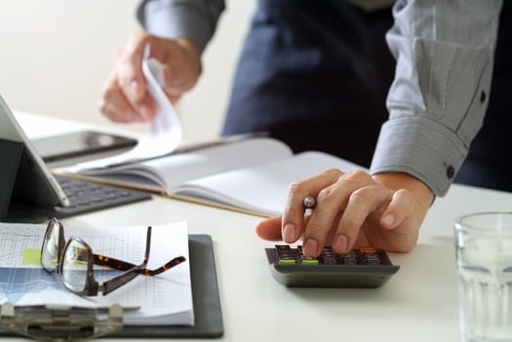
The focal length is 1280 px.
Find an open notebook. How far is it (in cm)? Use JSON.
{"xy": [226, 173], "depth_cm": 164.9}
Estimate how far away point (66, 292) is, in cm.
121.1
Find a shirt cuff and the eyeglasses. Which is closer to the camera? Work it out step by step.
Shirt cuff: pixel (419, 151), depth ≈ 148.6 cm
Eyeglasses: pixel (85, 260), depth ≈ 122.0 cm
Compare the depths: 122.0 < 148.6
Closer: eyeglasses
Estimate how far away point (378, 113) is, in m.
2.232
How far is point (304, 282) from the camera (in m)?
1.282
